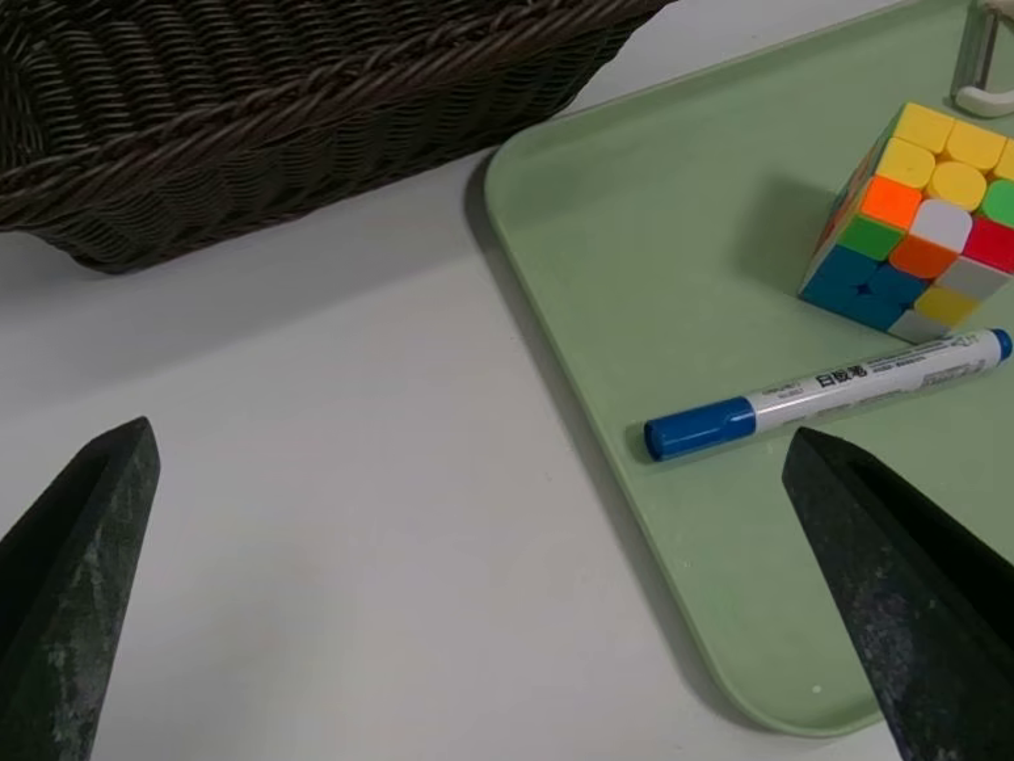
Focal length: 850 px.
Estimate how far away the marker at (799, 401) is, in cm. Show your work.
True span: about 14.6 cm
Edge pixels: (644, 444), (1012, 343)
Span in pixels = sqrt((1012 - 644)^2 + (444 - 343)^2) = 382 px
Depth = focal length * true span / span in pixels = 850 * 14.6 / 382 = 32.5 cm
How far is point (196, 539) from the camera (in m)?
0.324
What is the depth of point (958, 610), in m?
0.086
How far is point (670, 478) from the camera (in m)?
0.321
